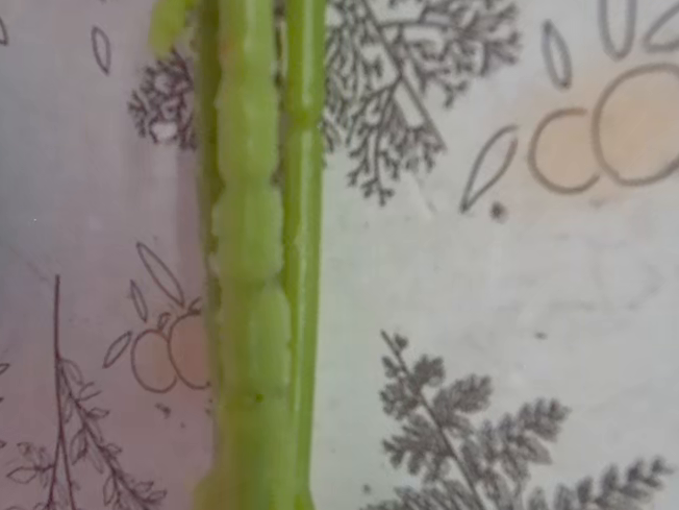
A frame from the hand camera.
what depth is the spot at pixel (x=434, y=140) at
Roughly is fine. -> 0.08 m
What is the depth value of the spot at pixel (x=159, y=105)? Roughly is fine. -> 0.09 m
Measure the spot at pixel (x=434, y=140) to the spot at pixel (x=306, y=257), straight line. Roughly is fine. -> 0.02 m
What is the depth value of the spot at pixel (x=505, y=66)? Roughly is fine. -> 0.08 m
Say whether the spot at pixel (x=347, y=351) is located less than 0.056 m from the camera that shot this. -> No
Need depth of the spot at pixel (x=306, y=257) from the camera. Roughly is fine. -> 0.09 m
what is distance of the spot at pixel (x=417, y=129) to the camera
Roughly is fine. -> 0.08 m
